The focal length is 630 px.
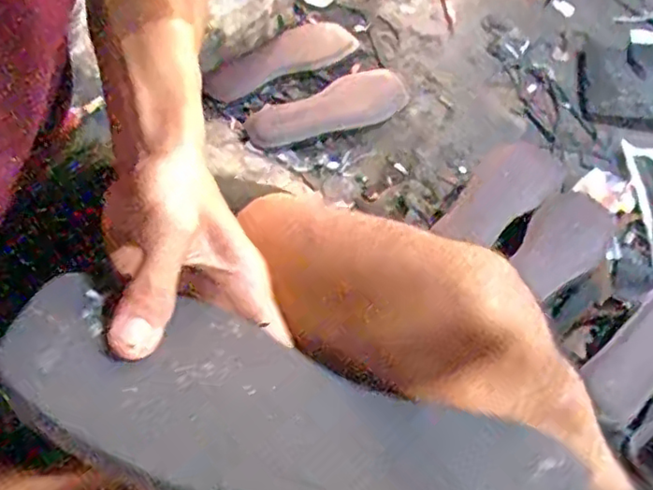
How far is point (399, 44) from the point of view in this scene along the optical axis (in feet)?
3.363

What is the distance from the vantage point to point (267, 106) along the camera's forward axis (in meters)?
0.893

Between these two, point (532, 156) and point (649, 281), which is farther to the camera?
point (532, 156)

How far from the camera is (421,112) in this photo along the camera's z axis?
3.173ft

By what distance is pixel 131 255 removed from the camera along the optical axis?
0.330 metres

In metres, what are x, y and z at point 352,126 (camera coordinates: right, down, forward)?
(0.038, -0.175, 0.926)

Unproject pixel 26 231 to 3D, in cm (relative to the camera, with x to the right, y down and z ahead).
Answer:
(-17.9, -0.8, 37.5)

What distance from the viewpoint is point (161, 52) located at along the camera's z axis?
1.208 feet

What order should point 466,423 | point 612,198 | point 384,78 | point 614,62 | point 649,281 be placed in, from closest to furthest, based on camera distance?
point 466,423
point 649,281
point 612,198
point 384,78
point 614,62

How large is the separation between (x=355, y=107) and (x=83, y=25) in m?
0.611

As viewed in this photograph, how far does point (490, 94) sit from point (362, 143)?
24.1 cm

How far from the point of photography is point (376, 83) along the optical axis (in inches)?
38.15

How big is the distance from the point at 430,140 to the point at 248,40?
0.310 m

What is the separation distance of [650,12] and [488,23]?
1.041ft

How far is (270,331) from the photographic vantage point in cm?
30.4

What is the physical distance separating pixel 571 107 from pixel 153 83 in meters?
0.812

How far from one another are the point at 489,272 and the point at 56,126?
267 mm

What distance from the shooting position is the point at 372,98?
95.9 centimetres

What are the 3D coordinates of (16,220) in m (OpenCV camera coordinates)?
(-0.185, -0.015, 0.375)

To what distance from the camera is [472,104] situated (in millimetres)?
978

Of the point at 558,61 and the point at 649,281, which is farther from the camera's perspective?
the point at 558,61

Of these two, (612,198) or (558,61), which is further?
(558,61)

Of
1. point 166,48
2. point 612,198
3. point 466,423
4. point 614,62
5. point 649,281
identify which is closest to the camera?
point 466,423
